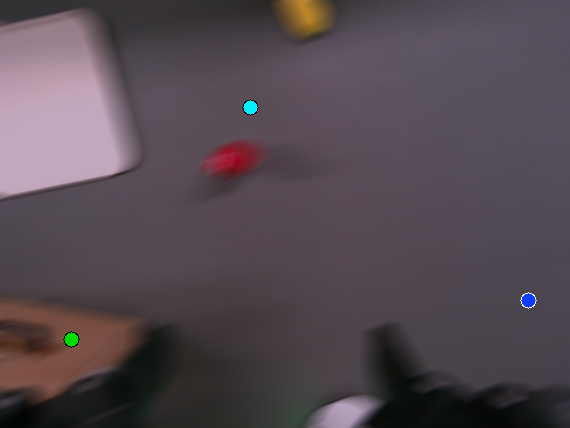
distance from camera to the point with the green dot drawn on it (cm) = 56
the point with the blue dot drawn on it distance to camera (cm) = 63
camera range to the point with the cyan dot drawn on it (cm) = 58
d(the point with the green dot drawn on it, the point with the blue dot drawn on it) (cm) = 81
